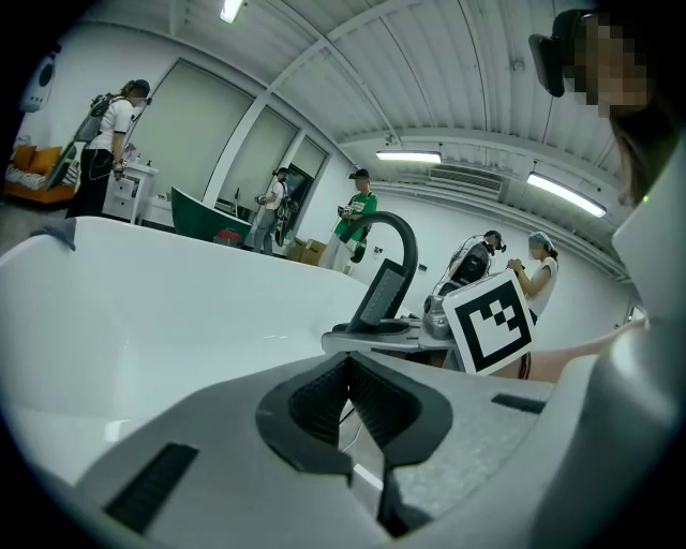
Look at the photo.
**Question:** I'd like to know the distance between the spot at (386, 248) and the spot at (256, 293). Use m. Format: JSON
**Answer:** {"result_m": 3.36}

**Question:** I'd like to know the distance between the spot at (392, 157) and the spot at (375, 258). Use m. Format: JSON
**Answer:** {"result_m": 2.23}

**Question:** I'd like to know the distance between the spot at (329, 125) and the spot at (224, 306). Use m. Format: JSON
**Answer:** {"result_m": 3.62}

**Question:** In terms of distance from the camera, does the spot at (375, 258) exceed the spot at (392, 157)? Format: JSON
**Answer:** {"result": true}

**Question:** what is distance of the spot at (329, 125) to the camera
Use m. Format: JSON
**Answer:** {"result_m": 2.55}

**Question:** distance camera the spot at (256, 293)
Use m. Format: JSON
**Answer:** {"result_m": 0.78}

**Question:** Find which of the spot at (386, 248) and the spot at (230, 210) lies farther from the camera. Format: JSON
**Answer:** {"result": "spot at (386, 248)"}

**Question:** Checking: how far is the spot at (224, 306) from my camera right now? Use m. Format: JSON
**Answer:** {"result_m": 0.66}

